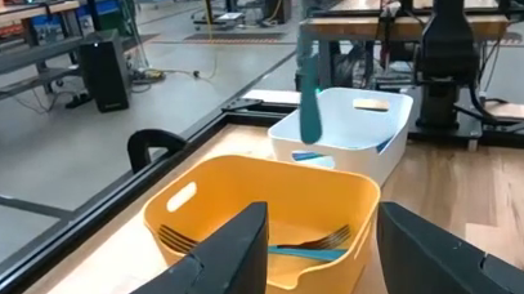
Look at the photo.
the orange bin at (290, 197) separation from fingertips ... 34.7 cm
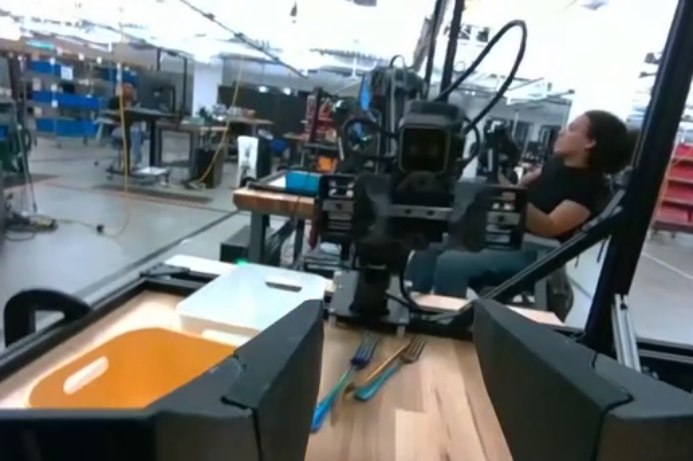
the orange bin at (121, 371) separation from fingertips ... 40.2 cm
